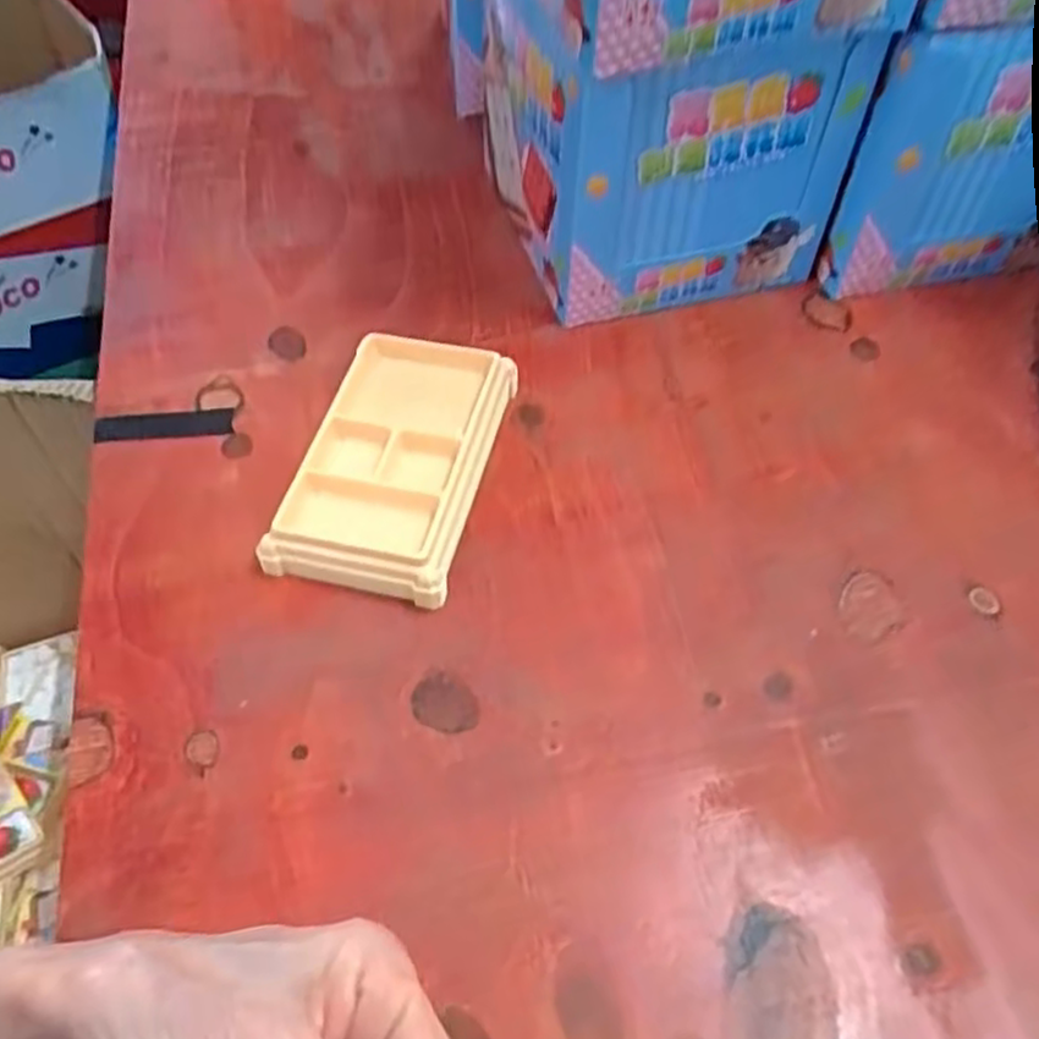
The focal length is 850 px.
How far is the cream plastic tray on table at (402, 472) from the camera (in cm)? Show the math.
Edges: (430, 340), (345, 588)
True size ~ 12.0 cm
Size in the image = sqrt((430 - 345)**2 + (588 - 340)**2) = 262 px
Depth = focal length * true size / size in the image = 850 * 12.0 / 262 = 38.9 cm
